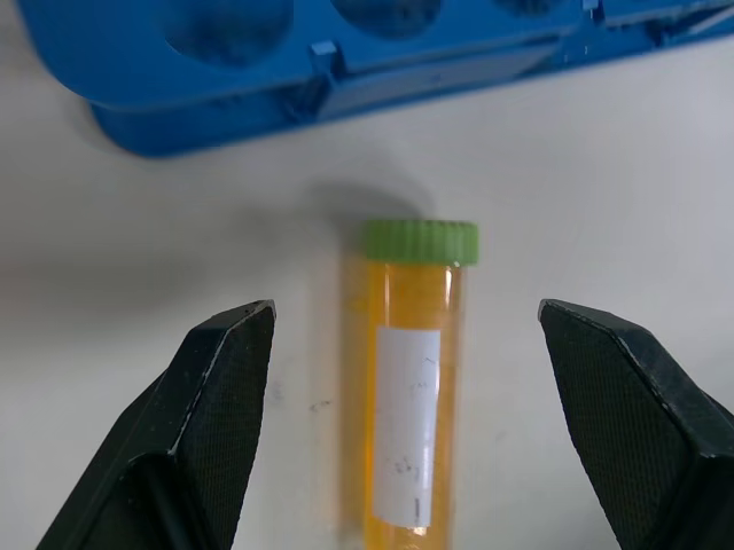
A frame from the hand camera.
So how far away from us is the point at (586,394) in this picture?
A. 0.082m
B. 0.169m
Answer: A. 0.082m
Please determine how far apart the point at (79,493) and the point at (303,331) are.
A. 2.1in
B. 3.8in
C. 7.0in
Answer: B. 3.8in
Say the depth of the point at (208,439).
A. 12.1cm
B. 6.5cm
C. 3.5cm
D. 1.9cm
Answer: B. 6.5cm
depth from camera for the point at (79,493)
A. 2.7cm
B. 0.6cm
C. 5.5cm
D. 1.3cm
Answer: C. 5.5cm
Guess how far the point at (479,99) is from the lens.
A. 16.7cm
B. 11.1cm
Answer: A. 16.7cm
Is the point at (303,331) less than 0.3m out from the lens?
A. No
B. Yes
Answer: B. Yes
